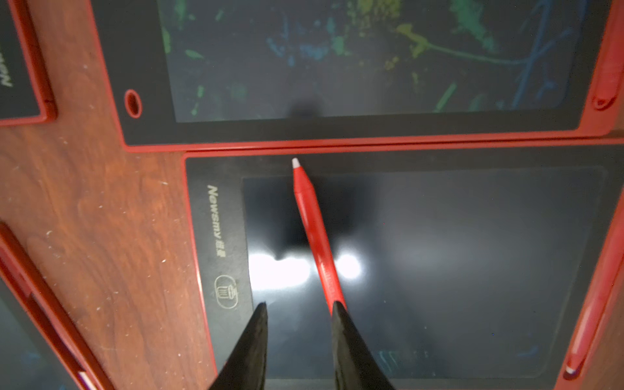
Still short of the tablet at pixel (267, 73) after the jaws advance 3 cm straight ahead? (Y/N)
Y
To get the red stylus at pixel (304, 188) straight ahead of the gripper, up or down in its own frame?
up
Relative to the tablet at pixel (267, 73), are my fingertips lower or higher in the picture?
lower
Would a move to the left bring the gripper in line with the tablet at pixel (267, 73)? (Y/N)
Y
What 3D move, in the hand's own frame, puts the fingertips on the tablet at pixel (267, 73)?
left by 1.6 cm / up by 8.8 cm / forward by 4.0 cm
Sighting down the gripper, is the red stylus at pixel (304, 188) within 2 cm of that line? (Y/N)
N
